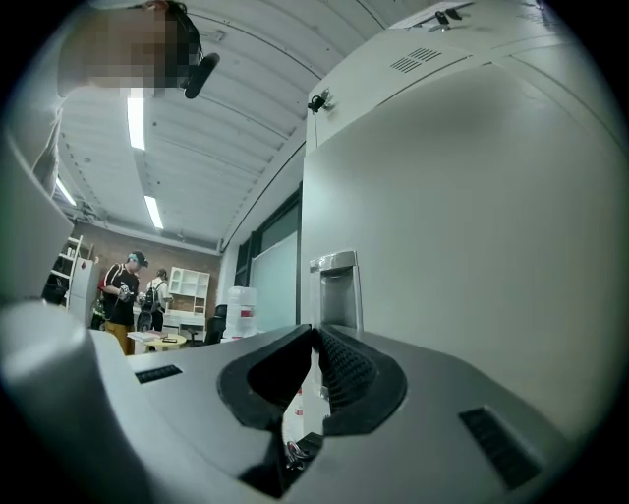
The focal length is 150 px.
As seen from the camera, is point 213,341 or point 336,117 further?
point 213,341

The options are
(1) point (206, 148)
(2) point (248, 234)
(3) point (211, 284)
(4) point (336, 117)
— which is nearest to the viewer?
(4) point (336, 117)

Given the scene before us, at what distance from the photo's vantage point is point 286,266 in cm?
170.0

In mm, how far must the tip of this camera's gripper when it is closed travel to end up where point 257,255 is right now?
2793

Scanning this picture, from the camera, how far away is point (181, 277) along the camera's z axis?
3.09m

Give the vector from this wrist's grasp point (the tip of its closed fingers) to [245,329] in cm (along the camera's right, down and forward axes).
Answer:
(-58.8, 62.1, 102.3)

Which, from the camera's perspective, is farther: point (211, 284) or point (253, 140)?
point (211, 284)

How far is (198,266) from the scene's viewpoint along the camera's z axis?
3.47 m

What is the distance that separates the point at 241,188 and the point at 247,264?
137.8 centimetres

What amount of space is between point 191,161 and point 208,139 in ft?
1.63

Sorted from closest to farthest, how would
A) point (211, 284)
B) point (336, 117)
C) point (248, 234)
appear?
1. point (336, 117)
2. point (248, 234)
3. point (211, 284)

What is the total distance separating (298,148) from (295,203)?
2.434 ft

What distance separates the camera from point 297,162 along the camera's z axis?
1.46m

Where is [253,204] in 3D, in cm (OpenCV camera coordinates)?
(-93.9, -71.5, 213.0)

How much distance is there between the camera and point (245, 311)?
116.6 centimetres

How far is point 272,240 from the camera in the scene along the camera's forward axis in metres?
2.33

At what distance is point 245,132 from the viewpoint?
4.242ft

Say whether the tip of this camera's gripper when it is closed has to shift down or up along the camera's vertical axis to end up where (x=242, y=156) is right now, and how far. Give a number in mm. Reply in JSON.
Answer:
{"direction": "up", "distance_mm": 1245}

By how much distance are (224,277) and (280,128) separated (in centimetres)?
317.6

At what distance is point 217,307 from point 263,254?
106.2 centimetres

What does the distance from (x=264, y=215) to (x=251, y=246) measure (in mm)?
784

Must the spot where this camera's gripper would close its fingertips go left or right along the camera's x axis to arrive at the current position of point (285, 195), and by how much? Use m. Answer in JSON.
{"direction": "left", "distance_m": 0.390}

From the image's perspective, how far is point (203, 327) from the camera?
9.999ft

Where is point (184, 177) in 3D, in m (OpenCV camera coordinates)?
(-1.982, -1.117, 1.698)

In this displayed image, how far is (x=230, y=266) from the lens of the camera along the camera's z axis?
130.14 inches

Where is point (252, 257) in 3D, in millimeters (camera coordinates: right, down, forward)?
(-1207, 125, 2758)

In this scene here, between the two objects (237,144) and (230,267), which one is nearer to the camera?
(237,144)
